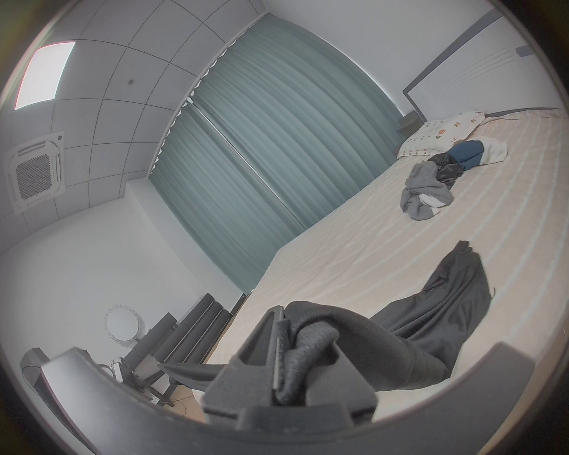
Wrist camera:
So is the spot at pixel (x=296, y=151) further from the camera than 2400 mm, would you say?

no

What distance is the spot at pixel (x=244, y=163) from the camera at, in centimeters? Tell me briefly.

The spot at pixel (x=244, y=163) lies at roughly 174.5 cm from the camera.

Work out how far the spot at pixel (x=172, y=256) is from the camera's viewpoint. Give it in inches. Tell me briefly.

Relative to the camera, the spot at pixel (x=172, y=256) sits at a depth of 80.6 in.

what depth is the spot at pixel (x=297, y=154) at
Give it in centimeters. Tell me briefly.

Seen from the camera, the spot at pixel (x=297, y=154) lies at a depth of 157.5 cm.

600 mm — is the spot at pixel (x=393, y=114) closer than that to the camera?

no

